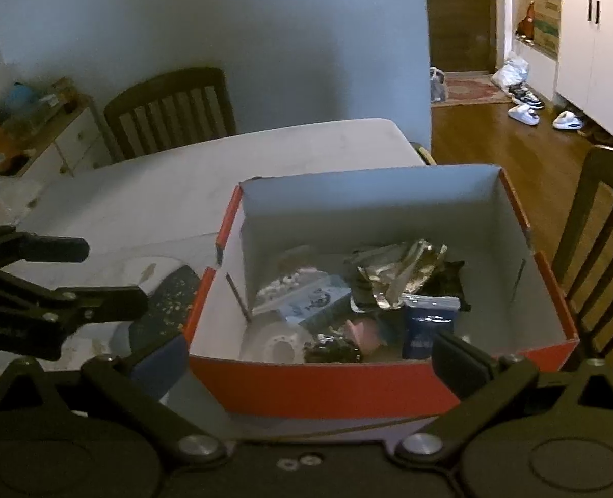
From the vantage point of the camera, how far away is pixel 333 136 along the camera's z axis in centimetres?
66.2

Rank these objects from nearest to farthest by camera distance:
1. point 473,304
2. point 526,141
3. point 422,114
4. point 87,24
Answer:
point 473,304
point 87,24
point 422,114
point 526,141

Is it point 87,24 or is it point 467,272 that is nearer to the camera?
point 467,272

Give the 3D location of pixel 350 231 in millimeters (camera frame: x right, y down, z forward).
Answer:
(49, -20, 423)

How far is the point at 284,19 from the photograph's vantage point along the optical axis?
3.622ft

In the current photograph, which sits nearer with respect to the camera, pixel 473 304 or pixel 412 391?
pixel 412 391

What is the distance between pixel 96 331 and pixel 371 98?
4.045 feet

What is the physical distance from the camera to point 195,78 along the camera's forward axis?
117.1cm

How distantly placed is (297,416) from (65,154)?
3.984ft

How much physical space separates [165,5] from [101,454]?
1.369 meters

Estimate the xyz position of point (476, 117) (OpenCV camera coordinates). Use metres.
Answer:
(1.100, -0.856, 2.190)

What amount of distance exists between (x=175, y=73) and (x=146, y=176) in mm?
678

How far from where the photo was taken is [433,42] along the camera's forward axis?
2.532m

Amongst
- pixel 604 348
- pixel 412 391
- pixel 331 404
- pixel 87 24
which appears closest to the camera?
pixel 412 391

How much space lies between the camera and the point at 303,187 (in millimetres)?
392

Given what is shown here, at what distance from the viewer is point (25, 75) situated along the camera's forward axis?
3.582ft

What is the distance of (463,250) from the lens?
41.4 centimetres

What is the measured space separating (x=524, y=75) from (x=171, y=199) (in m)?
2.786

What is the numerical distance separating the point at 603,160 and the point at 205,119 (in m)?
1.227

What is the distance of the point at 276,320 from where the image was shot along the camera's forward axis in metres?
0.384

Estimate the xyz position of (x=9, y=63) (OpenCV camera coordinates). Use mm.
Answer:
(-1199, -744, 1036)

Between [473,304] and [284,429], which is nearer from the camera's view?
[284,429]

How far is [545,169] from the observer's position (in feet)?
5.590
